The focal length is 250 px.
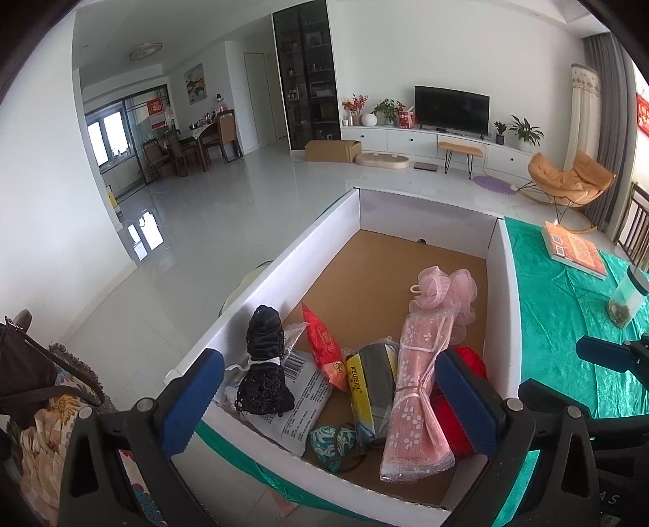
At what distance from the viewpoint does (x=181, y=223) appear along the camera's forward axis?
2.022 metres

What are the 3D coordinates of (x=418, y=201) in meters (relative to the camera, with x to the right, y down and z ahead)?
(0.173, -0.148, 0.444)

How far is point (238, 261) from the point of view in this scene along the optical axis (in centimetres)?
149.9

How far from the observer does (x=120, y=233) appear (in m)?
2.140

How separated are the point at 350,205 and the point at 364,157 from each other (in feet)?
8.140

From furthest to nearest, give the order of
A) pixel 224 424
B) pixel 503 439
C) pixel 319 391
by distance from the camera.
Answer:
pixel 319 391
pixel 224 424
pixel 503 439

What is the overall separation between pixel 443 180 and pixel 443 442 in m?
2.431

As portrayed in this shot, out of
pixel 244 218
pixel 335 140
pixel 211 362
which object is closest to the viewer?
pixel 211 362

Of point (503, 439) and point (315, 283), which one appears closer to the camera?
point (503, 439)

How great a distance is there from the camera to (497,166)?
6.811 feet

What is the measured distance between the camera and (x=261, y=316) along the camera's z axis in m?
0.247

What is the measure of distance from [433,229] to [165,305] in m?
1.439

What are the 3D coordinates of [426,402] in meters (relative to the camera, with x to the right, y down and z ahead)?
(0.084, 0.106, 0.184)

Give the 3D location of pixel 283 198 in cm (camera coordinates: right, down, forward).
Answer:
(-39.2, -70.7, 210.4)

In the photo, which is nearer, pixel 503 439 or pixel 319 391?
pixel 503 439

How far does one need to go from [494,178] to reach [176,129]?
5580 millimetres

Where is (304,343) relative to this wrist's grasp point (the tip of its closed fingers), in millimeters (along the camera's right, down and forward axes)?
(-32, 53, 201)

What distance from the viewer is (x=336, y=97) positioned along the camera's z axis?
247.5cm

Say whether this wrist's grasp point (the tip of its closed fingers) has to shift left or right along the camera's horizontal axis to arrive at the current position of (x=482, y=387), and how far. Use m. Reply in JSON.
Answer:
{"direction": "right", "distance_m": 0.057}

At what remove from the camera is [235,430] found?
171 millimetres

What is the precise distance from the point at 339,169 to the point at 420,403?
104.78 inches

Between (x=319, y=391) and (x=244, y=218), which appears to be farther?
(x=244, y=218)

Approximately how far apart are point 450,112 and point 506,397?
300.3 centimetres

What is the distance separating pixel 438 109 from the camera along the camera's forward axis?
6.988 feet

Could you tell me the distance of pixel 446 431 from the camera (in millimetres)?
172

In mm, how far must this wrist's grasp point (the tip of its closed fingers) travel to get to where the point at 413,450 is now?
121

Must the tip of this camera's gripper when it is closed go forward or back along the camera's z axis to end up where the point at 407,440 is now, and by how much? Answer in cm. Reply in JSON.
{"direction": "forward", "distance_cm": 3.2}
